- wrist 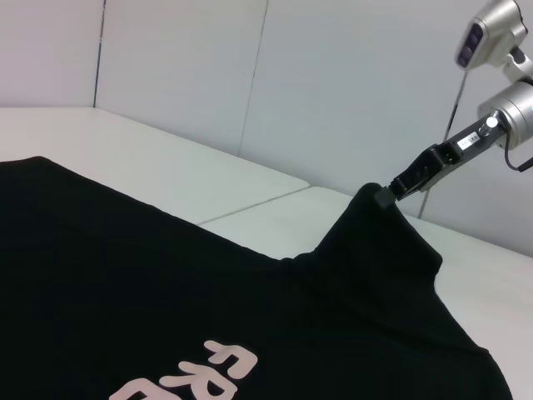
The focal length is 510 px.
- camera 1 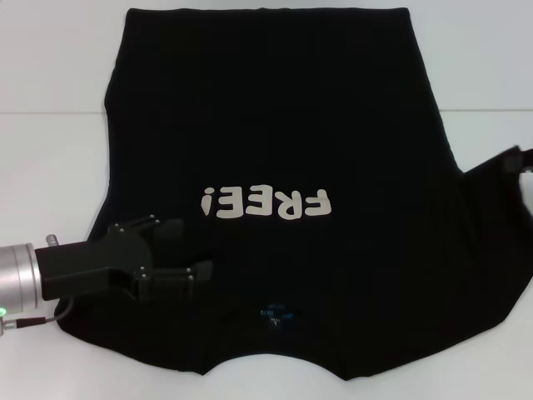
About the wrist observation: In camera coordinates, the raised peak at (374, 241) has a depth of 0.52 m.
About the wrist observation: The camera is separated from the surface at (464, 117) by 0.76 m.
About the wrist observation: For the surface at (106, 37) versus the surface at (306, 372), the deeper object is the surface at (106, 37).
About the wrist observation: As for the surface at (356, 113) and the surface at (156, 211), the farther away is the surface at (356, 113).
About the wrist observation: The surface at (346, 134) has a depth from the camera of 0.85 m.
